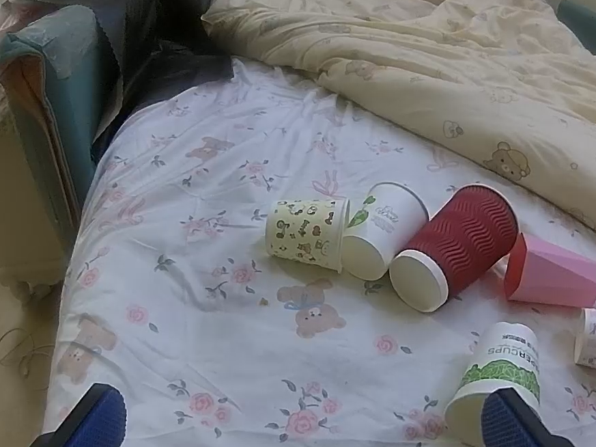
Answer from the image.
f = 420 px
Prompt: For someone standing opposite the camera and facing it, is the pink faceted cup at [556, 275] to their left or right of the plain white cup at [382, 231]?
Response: Left

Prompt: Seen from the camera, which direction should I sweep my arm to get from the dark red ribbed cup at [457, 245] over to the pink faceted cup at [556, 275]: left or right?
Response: Right

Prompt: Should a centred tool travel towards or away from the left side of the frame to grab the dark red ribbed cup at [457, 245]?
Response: Away from

